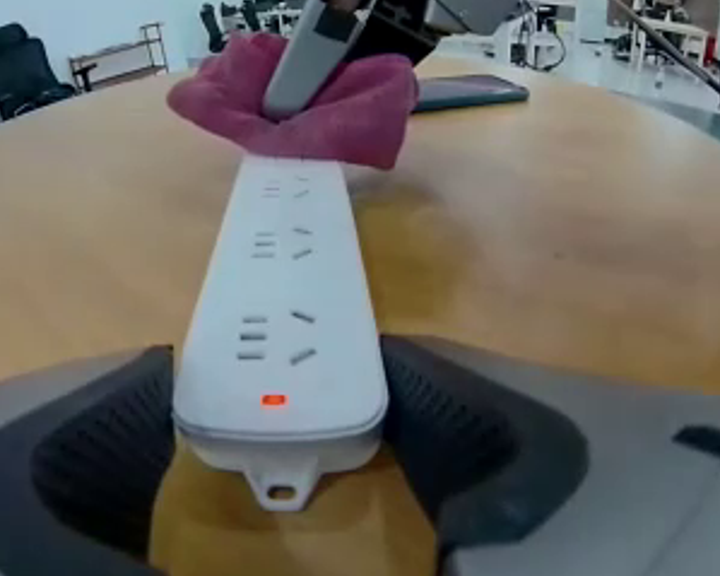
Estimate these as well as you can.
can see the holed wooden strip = False.
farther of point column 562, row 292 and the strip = point column 562, row 292
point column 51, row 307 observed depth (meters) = 0.145
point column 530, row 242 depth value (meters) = 0.184
